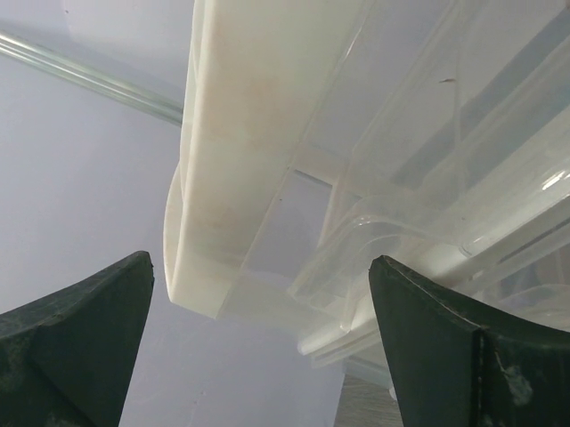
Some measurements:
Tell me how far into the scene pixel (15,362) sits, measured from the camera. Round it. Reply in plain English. It's 0.07m away.
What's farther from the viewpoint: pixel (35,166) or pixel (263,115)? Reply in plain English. My answer is pixel (35,166).
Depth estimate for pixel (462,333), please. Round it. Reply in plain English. Estimated at 0.08m.
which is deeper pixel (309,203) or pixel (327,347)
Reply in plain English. Pixel (309,203) is farther.
